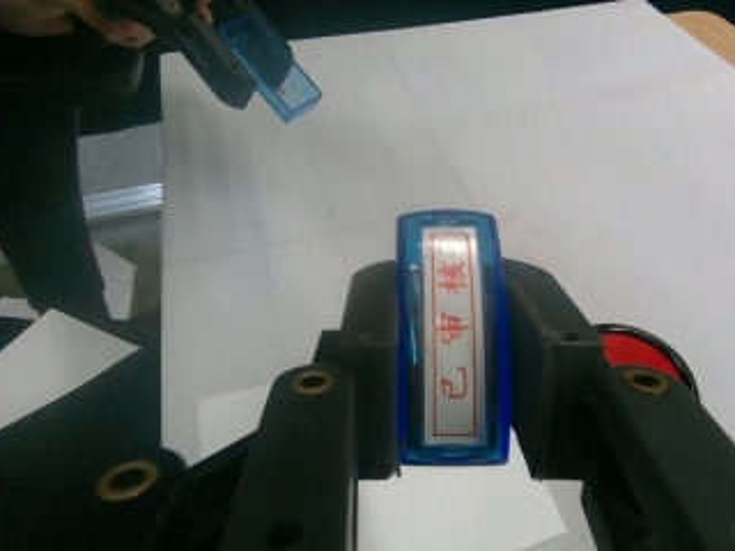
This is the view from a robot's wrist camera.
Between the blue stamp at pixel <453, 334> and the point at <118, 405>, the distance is 9.8in.
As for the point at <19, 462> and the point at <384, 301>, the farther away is the point at <19, 462>.
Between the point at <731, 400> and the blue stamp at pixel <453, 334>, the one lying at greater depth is the point at <731, 400>.
